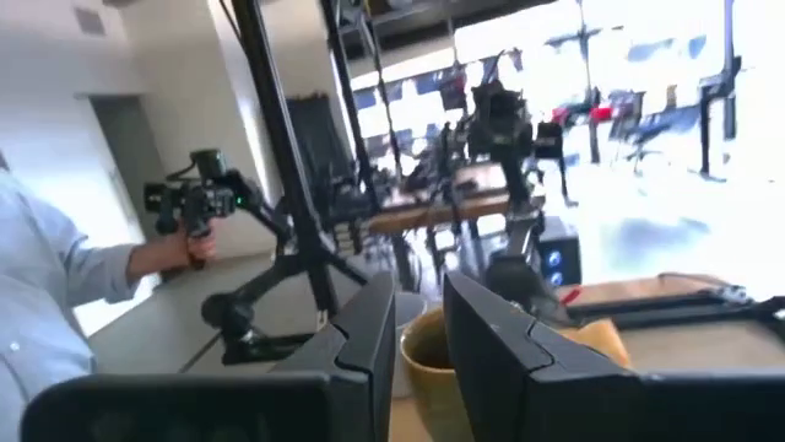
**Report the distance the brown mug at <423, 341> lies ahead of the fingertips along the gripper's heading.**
About 20.4 cm.

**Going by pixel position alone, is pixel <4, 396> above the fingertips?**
No.

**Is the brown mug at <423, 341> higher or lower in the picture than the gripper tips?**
Lower.

